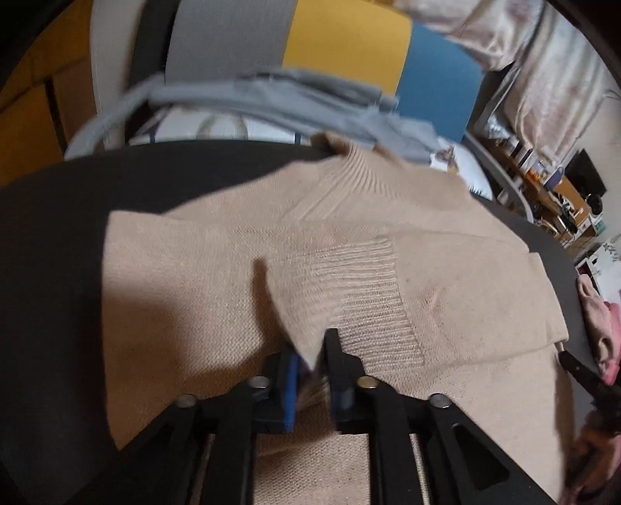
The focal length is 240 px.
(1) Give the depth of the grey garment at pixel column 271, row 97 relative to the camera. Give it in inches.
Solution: 17.5
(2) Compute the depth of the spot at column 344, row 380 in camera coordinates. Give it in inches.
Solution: 3.1
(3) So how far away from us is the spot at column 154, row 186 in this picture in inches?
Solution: 7.5
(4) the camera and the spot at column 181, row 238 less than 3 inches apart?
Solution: No.
